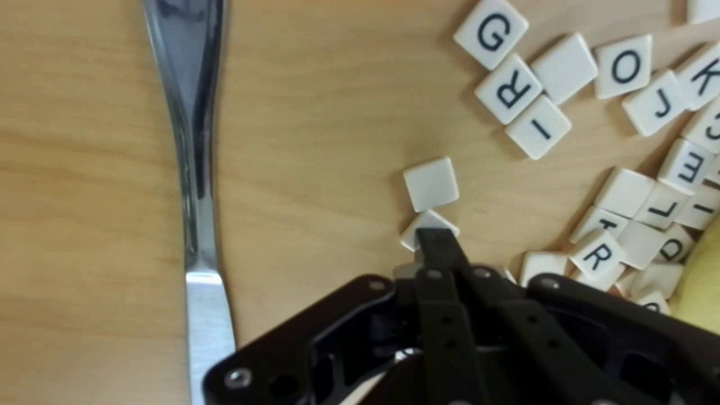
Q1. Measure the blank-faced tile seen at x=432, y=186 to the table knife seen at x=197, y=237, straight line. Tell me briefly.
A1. I'd say 94 mm.

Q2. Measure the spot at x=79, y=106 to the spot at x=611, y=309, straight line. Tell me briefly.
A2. Just about 174 mm.

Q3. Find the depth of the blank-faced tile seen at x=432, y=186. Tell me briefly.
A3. 162 mm from the camera.

